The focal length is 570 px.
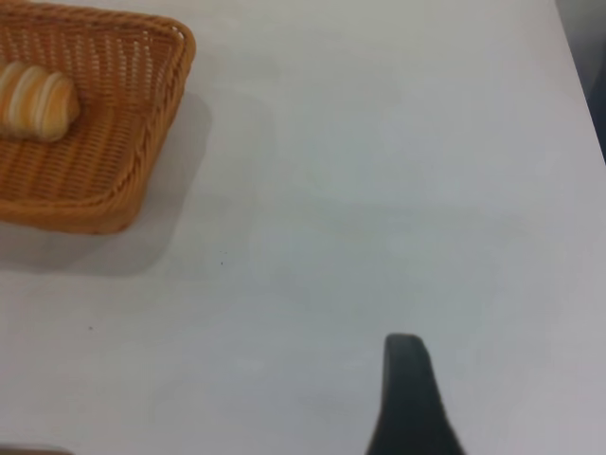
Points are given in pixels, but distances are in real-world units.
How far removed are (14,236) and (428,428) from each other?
44.9 cm

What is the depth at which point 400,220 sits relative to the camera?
19.35 inches

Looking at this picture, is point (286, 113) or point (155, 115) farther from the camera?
point (286, 113)

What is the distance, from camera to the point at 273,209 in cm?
49.1

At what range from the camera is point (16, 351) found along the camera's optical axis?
41.6cm

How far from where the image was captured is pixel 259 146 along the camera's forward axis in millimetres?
526

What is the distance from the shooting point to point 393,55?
1.959ft

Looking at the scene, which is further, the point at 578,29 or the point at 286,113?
the point at 578,29

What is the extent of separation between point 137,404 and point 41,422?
0.064m

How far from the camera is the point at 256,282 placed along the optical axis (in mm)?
454

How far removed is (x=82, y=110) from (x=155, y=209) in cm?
12.2

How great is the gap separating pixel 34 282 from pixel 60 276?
19mm

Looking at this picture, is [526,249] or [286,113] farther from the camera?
[286,113]

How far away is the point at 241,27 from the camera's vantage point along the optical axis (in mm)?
608

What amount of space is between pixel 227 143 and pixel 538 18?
0.379 metres

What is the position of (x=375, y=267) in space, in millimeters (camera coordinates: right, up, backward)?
(63, -29, -466)

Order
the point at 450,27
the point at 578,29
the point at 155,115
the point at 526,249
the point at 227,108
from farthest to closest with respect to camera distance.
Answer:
the point at 578,29 > the point at 450,27 > the point at 227,108 > the point at 526,249 > the point at 155,115

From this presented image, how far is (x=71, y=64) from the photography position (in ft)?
1.668

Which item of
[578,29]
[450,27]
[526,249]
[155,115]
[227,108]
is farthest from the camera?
[578,29]

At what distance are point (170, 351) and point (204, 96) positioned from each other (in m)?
0.255

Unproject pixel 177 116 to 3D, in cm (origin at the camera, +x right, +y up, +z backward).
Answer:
(-11.2, 10.8, -54.0)

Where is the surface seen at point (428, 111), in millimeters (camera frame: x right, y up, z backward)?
(126, 117, -559)

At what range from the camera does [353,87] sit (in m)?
0.571
